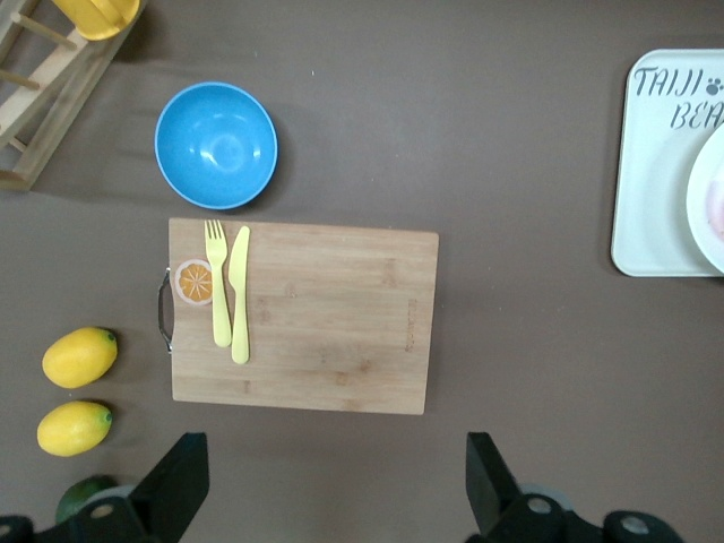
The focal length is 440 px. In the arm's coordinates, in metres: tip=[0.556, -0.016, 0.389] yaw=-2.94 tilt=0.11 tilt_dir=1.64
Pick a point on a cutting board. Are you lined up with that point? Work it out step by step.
Cutting board: at (341, 296)
Spot straight below the gripper: (362, 264)
Gap right in the picture: about -0.027 m
Gap up in the picture: about -0.039 m
Picture right, in the arm's axes = (cos(yaw), sin(yaw)) = (cos(-2.94), sin(-2.94)) = (-0.980, -0.200)
Picture up, in the arm's axes = (-sin(yaw), cos(yaw)) = (0.200, -0.980)
Move = gap right * picture right + gap up * picture up = -0.027 * (-0.980, -0.200) + (-0.039) * (0.200, -0.980) = (0.019, 0.044) m
Goal = tip + move = (0.556, -0.016) + (0.019, 0.044) = (0.575, 0.028) m
Length of the move = sqrt(0.019^2 + 0.044^2) = 0.048 m
Lined up (within 0.02 m)? 0.048 >= 0.02, so no
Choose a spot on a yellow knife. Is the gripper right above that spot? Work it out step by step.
Yellow knife: at (240, 251)
Spot straight below the gripper: (362, 264)
Gap right in the picture: about -0.148 m
Gap up in the picture: about 0.021 m
Picture right, in the arm's axes = (cos(yaw), sin(yaw)) = (cos(-2.94), sin(-2.94)) = (-0.980, -0.200)
Picture up, in the arm's axes = (-sin(yaw), cos(yaw)) = (0.200, -0.980)
Move = gap right * picture right + gap up * picture up = -0.148 * (-0.980, -0.200) + 0.021 * (0.200, -0.980) = (0.149, 0.009) m
Goal = tip + move = (0.556, -0.016) + (0.149, 0.009) = (0.705, -0.007) m
Length of the move = sqrt(0.149^2 + 0.009^2) = 0.149 m
Lined up (within 0.02 m)? 0.149 >= 0.02, so no
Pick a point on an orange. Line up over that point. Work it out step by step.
Orange: at (195, 272)
Spot straight below the gripper: (362, 264)
Gap right in the picture: about -0.205 m
Gap up in the picture: about -0.003 m
Picture right, in the arm's axes = (cos(yaw), sin(yaw)) = (cos(-2.94), sin(-2.94)) = (-0.980, -0.200)
Picture up, in the arm's axes = (-sin(yaw), cos(yaw)) = (0.200, -0.980)
Move = gap right * picture right + gap up * picture up = -0.205 * (-0.980, -0.200) + (-0.003) * (0.200, -0.980) = (0.200, 0.044) m
Goal = tip + move = (0.556, -0.016) + (0.200, 0.044) = (0.756, 0.028) m
Length of the move = sqrt(0.200^2 + 0.044^2) = 0.205 m
Lined up before the move (within 0.02 m)? 0.205 >= 0.02, so no
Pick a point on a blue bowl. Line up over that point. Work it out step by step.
Blue bowl: at (215, 132)
Spot straight below the gripper: (362, 264)
Gap right in the picture: about -0.167 m
Gap up in the picture: about 0.161 m
Picture right, in the arm's axes = (cos(yaw), sin(yaw)) = (cos(-2.94), sin(-2.94)) = (-0.980, -0.200)
Picture up, in the arm's axes = (-sin(yaw), cos(yaw)) = (0.200, -0.980)
Move = gap right * picture right + gap up * picture up = -0.167 * (-0.980, -0.200) + 0.161 * (0.200, -0.980) = (0.196, -0.124) m
Goal = tip + move = (0.556, -0.016) + (0.196, -0.124) = (0.752, -0.140) m
Length of the move = sqrt(0.196^2 + (-0.124)^2) = 0.232 m
Lined up before the move (within 0.02 m)? 0.232 >= 0.02, so no
